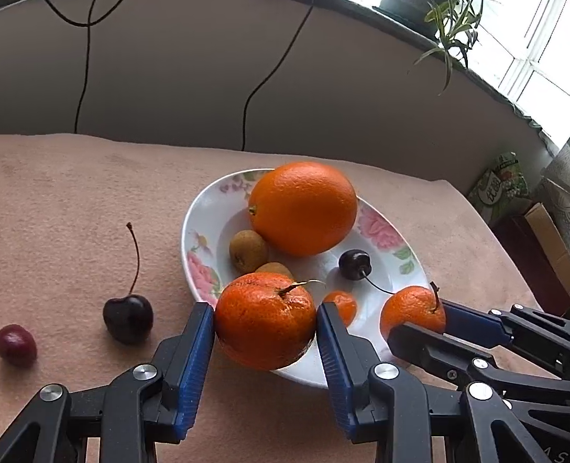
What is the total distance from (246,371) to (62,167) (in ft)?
0.691

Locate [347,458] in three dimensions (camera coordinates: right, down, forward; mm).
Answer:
(36, 123, 142)

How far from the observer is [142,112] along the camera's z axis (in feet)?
1.235

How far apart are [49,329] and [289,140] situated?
1.408 ft

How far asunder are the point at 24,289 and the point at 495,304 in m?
0.420

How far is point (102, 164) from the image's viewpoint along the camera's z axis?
9.24 inches

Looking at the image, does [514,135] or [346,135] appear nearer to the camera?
[346,135]

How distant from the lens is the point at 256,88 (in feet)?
1.332

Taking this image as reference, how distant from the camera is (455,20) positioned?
0.343 metres

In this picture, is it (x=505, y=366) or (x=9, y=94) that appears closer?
(x=505, y=366)

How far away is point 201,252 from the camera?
18.2 cm

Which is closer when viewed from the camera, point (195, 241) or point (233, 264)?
point (195, 241)

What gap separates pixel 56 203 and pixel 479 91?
0.730 metres

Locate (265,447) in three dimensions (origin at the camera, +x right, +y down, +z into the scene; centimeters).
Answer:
(-0.8, 10.8, 13.5)

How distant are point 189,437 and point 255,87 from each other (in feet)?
1.335

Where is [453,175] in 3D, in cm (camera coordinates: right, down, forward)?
(42.4, -13.9, 72.2)

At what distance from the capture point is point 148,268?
0.188m

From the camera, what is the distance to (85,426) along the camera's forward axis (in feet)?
0.190

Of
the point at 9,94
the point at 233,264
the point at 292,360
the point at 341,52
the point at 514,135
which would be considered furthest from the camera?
the point at 514,135

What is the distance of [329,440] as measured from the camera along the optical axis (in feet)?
0.485

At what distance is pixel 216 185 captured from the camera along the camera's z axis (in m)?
0.219

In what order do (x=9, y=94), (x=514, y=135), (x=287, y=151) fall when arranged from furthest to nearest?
(x=514, y=135), (x=287, y=151), (x=9, y=94)

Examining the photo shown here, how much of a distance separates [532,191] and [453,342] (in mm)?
1207
